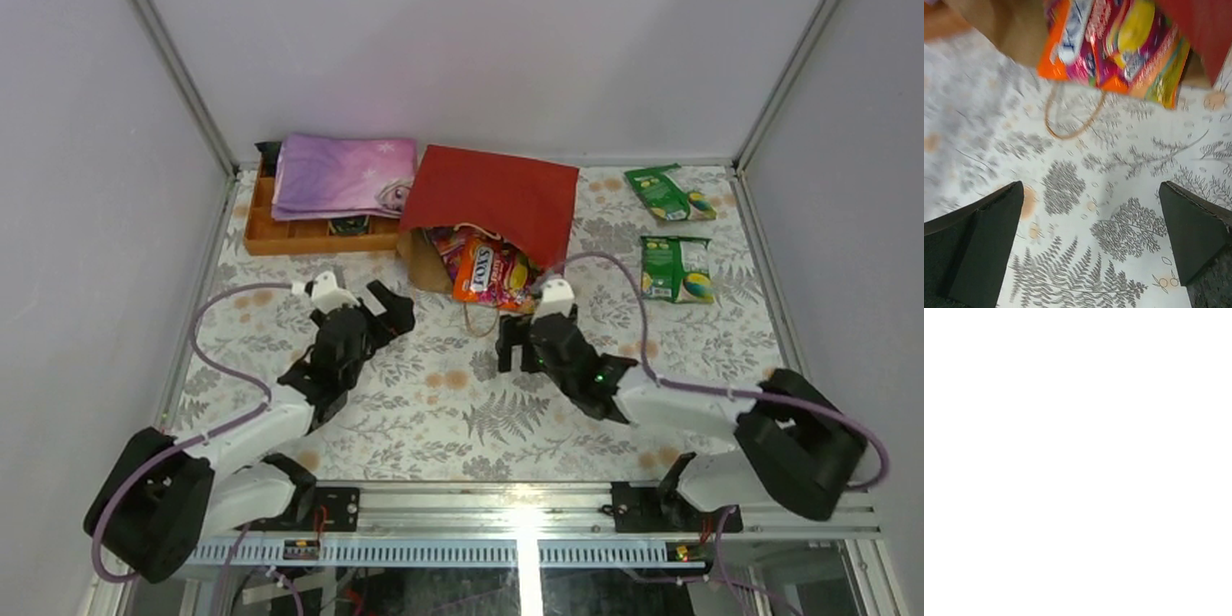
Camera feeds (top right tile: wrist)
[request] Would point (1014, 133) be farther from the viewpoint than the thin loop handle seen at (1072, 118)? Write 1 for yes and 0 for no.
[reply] 1
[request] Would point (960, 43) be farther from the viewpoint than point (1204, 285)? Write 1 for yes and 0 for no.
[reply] 1
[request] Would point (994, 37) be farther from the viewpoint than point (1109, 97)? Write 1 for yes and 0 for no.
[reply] 1
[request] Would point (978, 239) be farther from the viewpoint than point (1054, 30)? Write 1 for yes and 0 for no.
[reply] 0
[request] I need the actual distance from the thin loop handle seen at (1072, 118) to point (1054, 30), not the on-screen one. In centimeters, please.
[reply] 11.1 centimetres
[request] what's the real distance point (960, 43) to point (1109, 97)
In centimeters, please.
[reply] 38.9 centimetres
